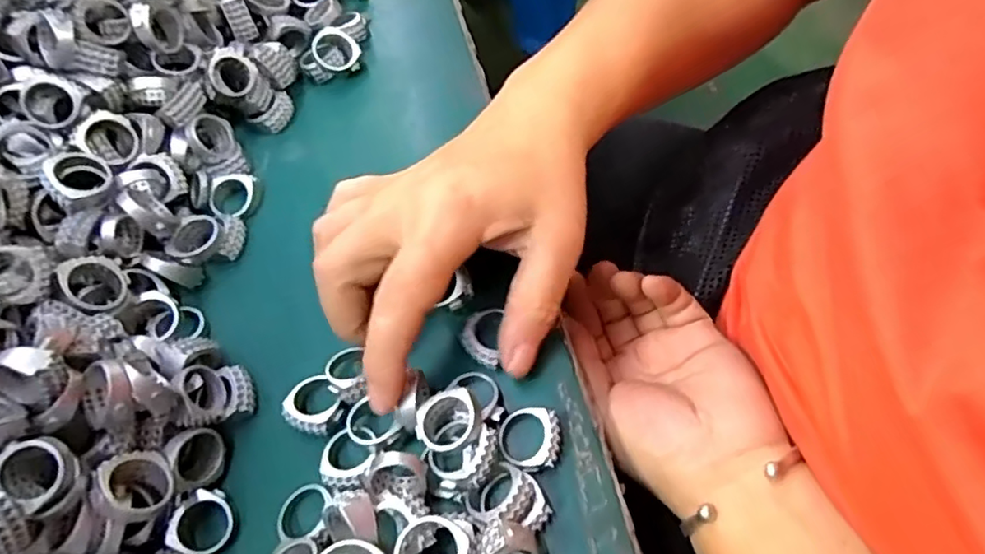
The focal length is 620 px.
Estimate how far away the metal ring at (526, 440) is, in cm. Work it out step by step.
Edges: (530, 407), (530, 473)
Physical span: about 2.5 cm
Span in the image = 473 - 407 = 66 px
Distance from the camera = focal length * physical span / span in the image = 620 * 2.5 / 66 = 23.5 cm
